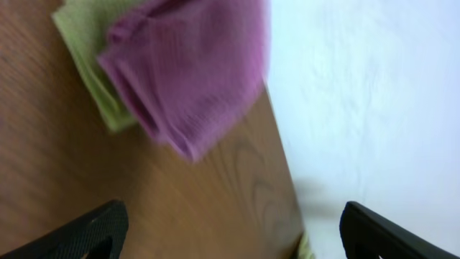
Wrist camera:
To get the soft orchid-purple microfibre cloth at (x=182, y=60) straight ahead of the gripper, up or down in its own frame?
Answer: Up
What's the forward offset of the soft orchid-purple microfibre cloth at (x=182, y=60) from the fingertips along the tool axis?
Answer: Approx. 0.117 m
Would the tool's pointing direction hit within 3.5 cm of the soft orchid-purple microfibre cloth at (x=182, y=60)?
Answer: Nope
